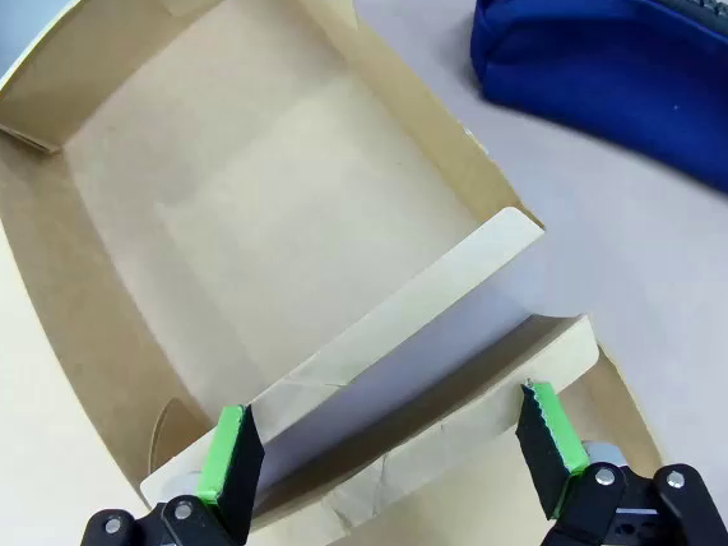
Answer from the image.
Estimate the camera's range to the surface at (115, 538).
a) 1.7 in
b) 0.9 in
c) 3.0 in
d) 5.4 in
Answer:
c
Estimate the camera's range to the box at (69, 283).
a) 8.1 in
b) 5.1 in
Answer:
a
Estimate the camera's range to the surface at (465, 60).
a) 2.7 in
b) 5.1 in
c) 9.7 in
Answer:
c
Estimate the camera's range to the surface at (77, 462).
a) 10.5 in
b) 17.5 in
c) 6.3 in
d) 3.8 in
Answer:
c
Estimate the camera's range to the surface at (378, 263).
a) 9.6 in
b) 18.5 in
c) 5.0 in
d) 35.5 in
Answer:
a
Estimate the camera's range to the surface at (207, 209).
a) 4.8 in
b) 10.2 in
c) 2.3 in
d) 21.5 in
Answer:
b
